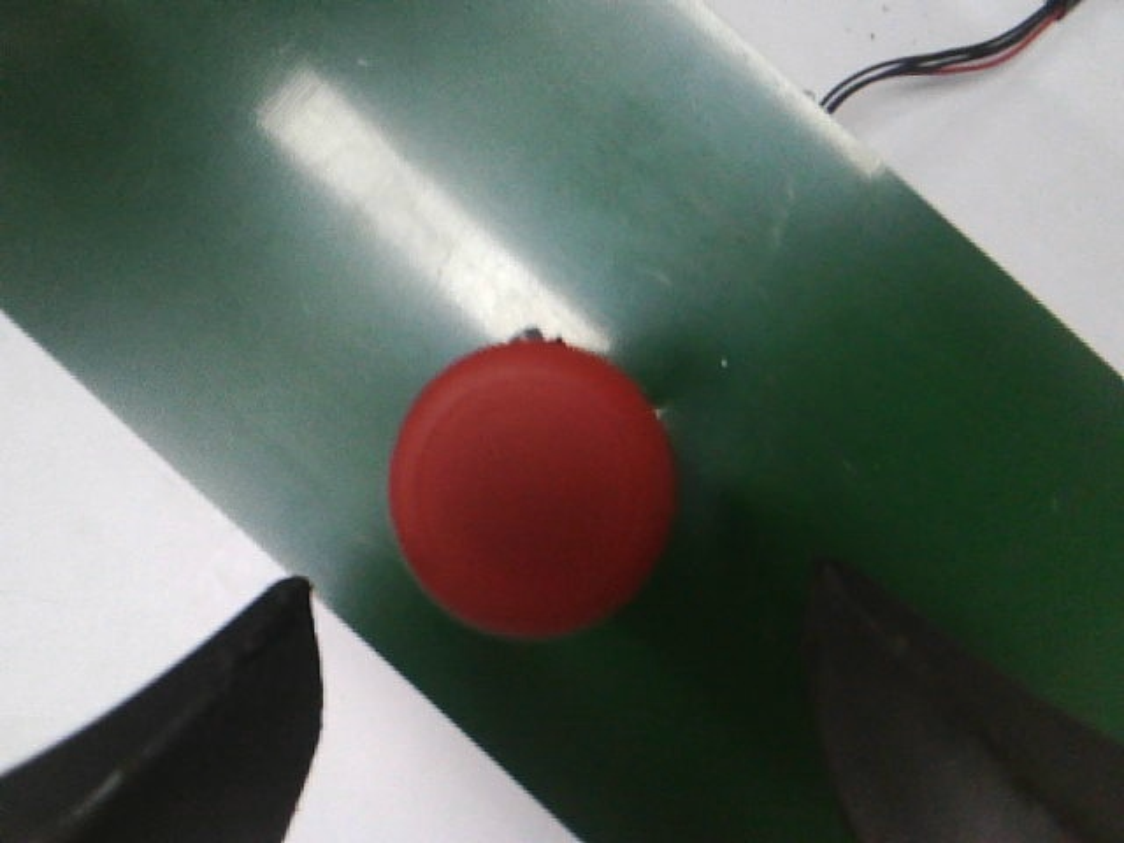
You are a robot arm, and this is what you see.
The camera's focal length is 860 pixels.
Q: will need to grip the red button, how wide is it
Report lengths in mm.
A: 42 millimeters.
